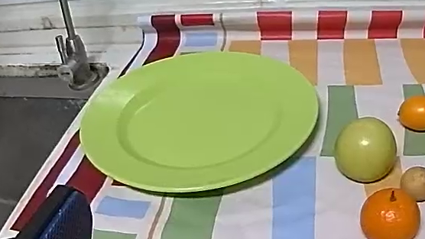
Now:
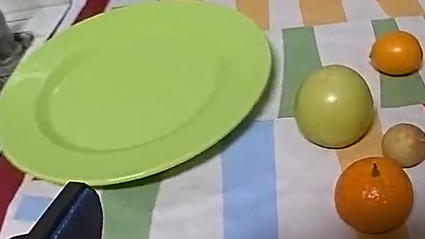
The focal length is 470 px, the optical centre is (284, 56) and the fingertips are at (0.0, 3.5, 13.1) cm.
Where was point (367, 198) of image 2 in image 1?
[384, 217]
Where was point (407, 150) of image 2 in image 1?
[420, 187]
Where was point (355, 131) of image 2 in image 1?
[381, 171]
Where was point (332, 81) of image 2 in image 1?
[366, 129]
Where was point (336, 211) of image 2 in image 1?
[360, 228]
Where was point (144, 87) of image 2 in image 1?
[210, 121]
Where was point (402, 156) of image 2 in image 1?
[415, 191]
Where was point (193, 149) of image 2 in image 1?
[249, 173]
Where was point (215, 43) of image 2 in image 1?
[271, 92]
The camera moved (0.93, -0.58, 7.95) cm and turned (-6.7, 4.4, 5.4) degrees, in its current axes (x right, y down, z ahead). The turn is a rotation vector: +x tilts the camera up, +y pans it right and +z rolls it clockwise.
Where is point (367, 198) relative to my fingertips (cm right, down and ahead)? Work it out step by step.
Match in image 1: (384, 217)
Lens distortion: too large to triangulate
Depth by eye: about 22.0 cm
Right of the camera: about 4.0 cm
Down from the camera: about 7.0 cm
Offset = (right, down, depth) - fingertips = (4.0, 7.0, 22.0) - (0.0, 3.5, 13.1) = (4.0, 3.5, 8.9) cm
Between the fingers? no
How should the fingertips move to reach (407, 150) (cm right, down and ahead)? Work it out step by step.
Match in image 1: (420, 187)
Lens distortion: too large to triangulate
Depth by eye: about 25.9 cm
Right of the camera: about 7.0 cm
Down from the camera: about 5.4 cm
Offset = (right, down, depth) - fingertips = (7.0, 5.4, 25.9) - (0.0, 3.5, 13.1) = (7.0, 1.9, 12.8) cm
Between the fingers? no
